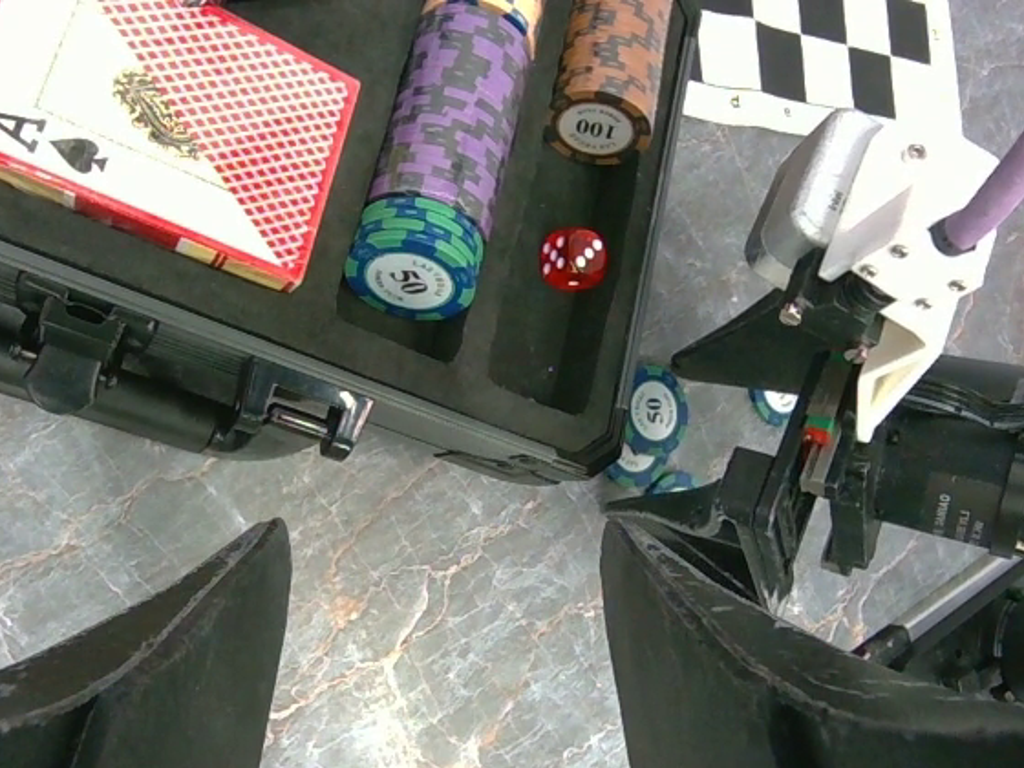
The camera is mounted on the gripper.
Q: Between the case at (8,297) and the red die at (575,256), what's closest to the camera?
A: The case is in front.
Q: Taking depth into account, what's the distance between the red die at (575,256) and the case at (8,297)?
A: I'd say 17.4 centimetres.
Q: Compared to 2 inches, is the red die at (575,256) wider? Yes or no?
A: No.
